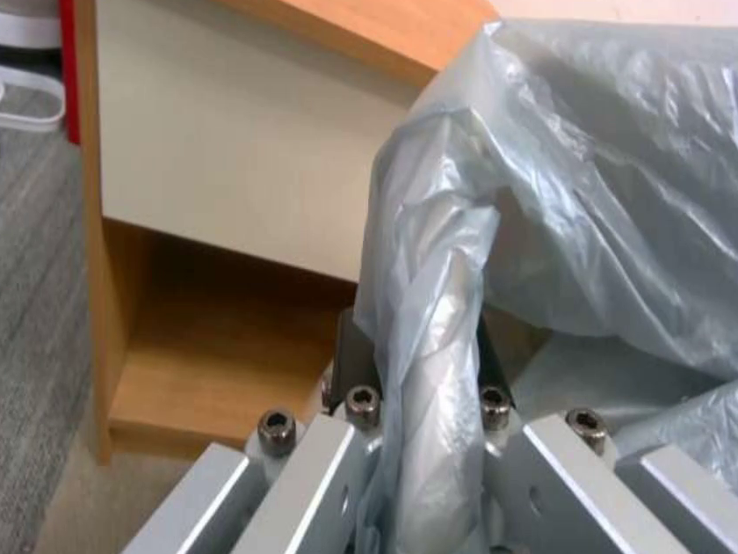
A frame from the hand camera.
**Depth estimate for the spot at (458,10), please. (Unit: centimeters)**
47.4 centimeters.

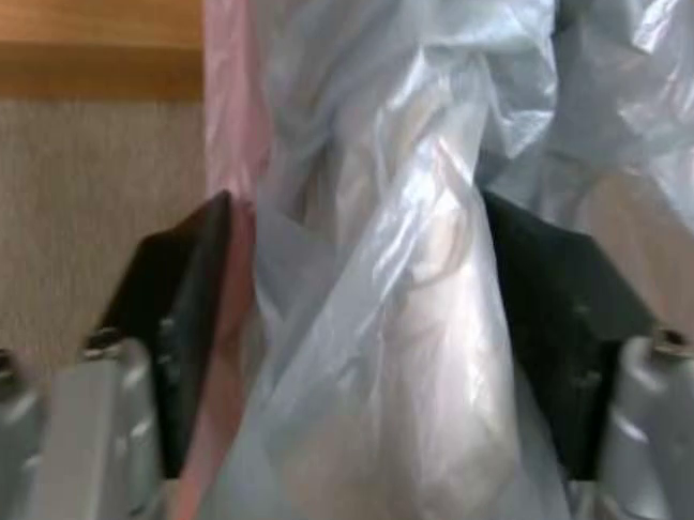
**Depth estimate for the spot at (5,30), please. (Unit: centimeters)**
25.0 centimeters.

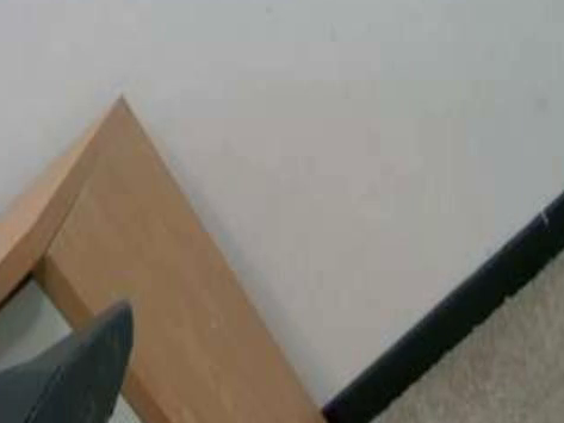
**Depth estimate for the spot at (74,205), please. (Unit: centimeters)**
39.6 centimeters.

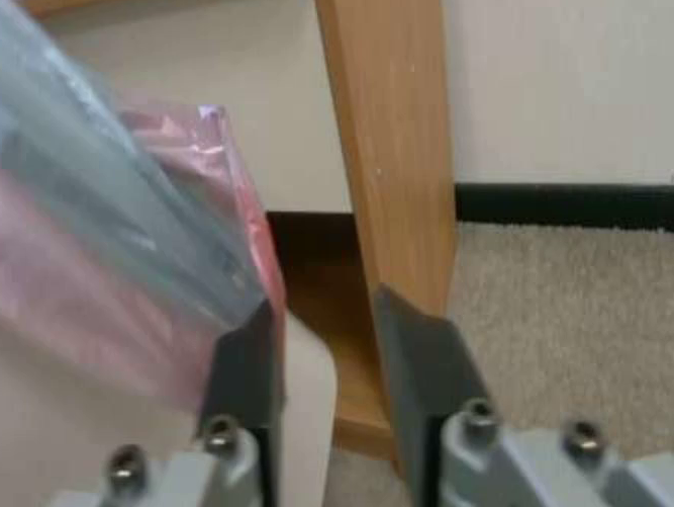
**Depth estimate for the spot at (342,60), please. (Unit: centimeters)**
33.8 centimeters.

